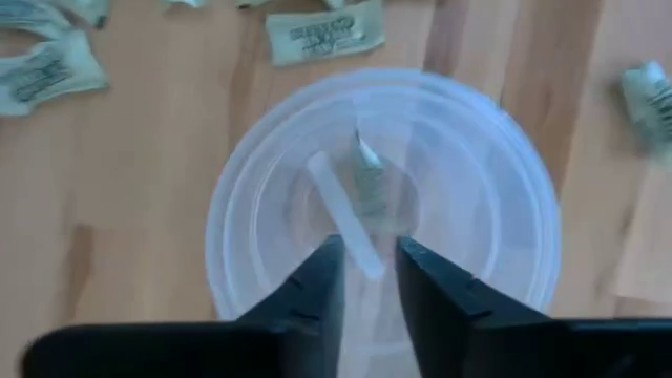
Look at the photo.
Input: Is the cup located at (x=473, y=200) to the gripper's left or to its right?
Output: right
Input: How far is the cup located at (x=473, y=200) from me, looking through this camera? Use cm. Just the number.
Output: 17.4
